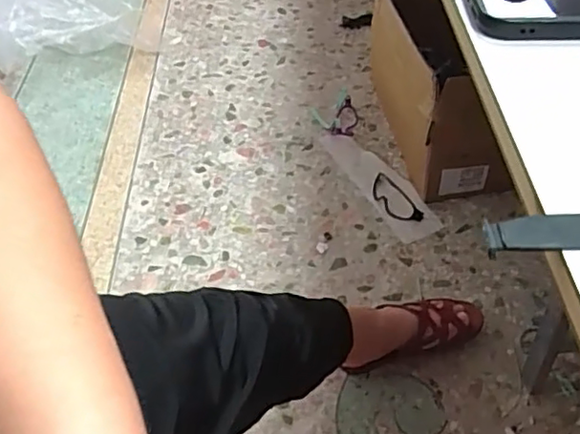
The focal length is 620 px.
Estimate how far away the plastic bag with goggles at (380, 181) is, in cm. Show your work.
Edges: (324, 131), (415, 241)
Actual size ≈ 30.9 cm
Apparent size = √((415 - 324)² + (241 - 131)²) = 143 px
Depth = focal length × actual size / apparent size = 620 × 30.9 / 143 = 134.0 cm
